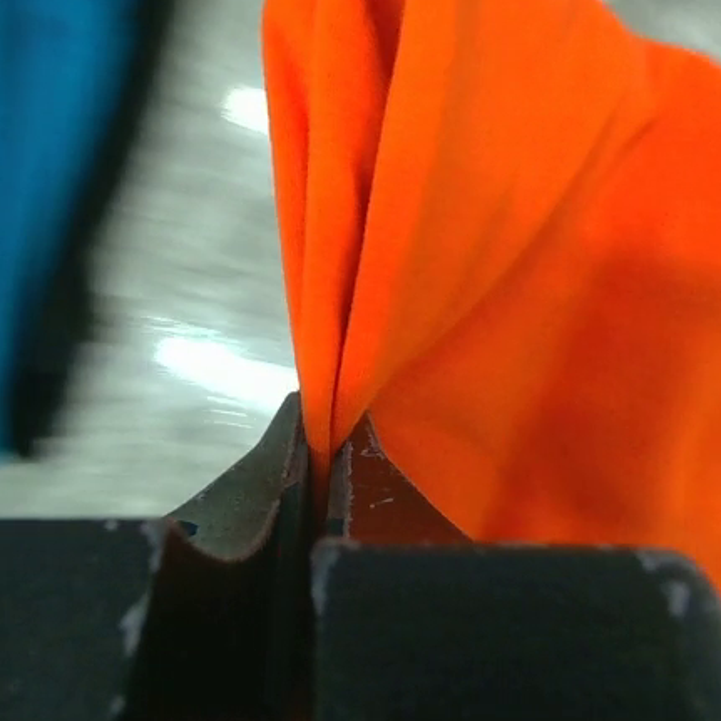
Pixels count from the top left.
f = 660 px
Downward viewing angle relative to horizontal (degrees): 77
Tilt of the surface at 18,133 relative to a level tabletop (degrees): 51
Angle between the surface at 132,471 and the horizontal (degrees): 0
